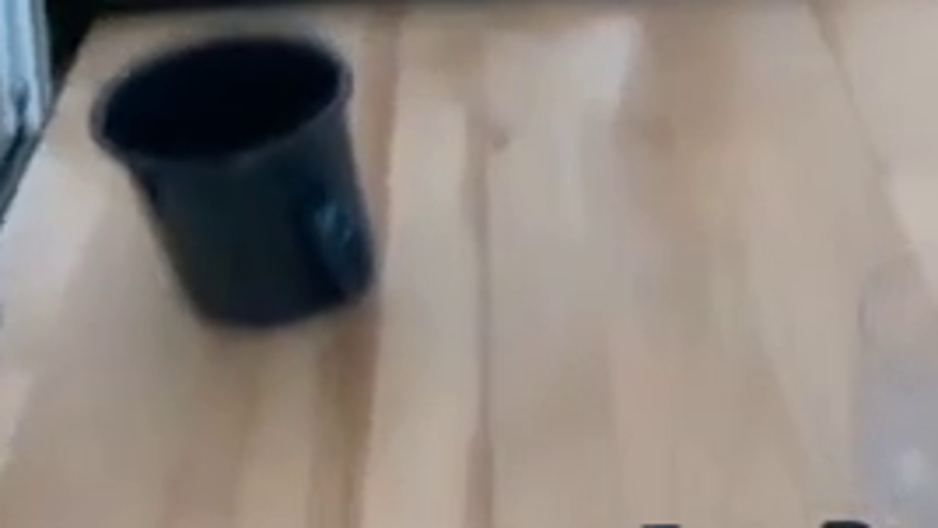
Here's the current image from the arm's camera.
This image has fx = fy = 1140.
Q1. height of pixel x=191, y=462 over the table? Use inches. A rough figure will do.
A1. 0 inches

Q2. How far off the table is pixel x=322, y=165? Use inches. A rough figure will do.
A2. 3 inches

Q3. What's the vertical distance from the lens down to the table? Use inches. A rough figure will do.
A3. 13 inches

